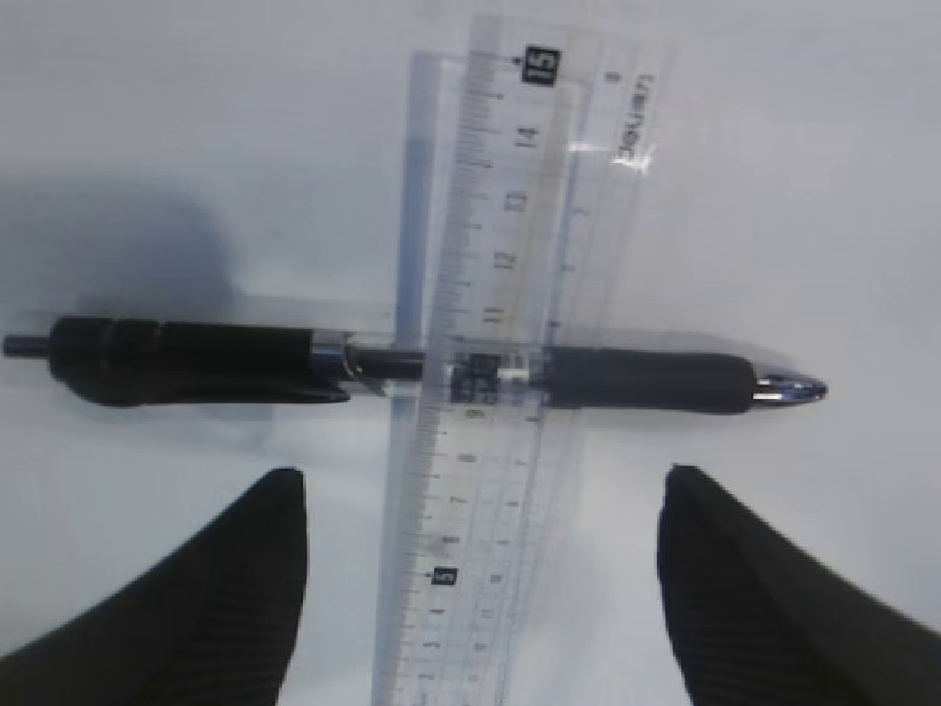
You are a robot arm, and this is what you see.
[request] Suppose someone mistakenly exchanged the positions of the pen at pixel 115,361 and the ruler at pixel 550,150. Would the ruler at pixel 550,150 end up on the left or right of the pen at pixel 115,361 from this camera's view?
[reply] left
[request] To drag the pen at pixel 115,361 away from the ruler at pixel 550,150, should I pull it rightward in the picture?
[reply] no
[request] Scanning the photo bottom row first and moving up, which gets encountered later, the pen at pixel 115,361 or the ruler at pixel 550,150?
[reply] the ruler
